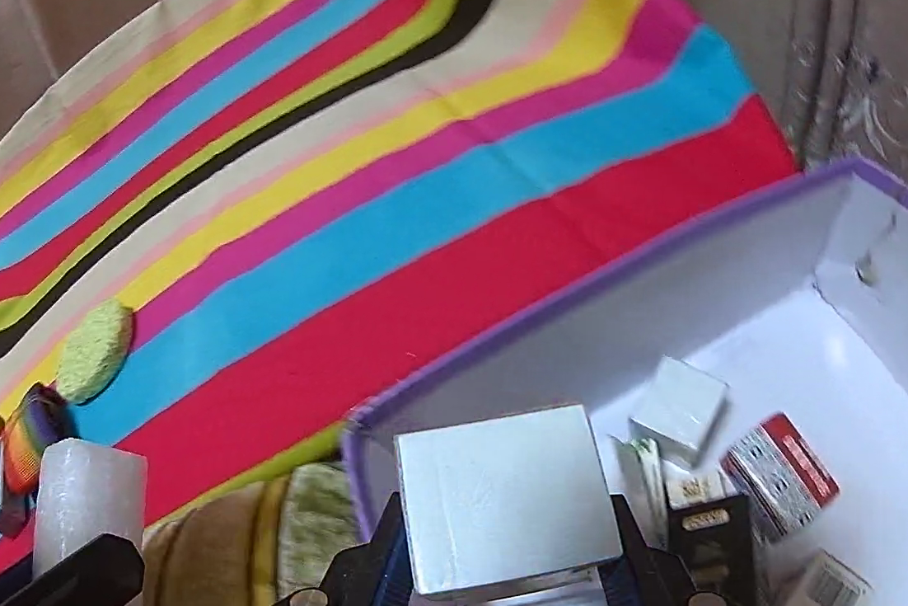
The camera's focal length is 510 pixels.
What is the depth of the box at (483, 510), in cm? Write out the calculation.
Actual size ~ 3.9 cm
Edges: (405, 524), (607, 488)
Size in the image = sqrt((607 - 405)**2 + (524 - 488)**2) = 205 px
Distance = focal length * actual size / size in the image = 510 * 3.9 / 205 = 9.7 cm
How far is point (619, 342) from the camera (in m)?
0.245
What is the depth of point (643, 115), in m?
0.270
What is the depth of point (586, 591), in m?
0.233
